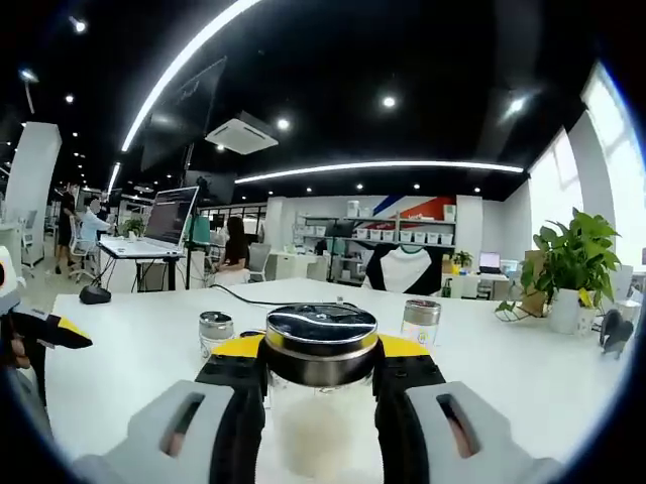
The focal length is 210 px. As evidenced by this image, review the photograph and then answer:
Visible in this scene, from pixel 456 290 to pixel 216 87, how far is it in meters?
2.962

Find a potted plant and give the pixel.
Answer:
[573, 264]

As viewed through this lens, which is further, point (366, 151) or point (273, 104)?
point (366, 151)

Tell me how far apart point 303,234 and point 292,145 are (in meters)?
2.627

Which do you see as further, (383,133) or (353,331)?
(383,133)

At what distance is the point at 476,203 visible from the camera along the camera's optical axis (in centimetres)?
403.0

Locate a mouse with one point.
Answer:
[93, 294]

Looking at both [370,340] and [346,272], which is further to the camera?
[346,272]

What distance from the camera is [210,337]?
0.205m

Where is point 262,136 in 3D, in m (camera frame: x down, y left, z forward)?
(-1.587, 0.878, 2.847)

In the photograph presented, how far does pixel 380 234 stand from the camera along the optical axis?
16.599 feet

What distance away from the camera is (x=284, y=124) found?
2640 millimetres

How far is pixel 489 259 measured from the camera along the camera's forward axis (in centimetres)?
228.5

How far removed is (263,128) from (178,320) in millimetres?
3108

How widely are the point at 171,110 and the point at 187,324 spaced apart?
34.07 inches

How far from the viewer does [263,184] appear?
5.574 metres

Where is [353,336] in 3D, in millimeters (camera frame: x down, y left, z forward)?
(39, -13, 81)

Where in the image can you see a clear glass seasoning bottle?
(321, 403)

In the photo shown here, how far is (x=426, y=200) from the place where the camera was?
4.856 meters

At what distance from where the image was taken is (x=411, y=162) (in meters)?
3.347
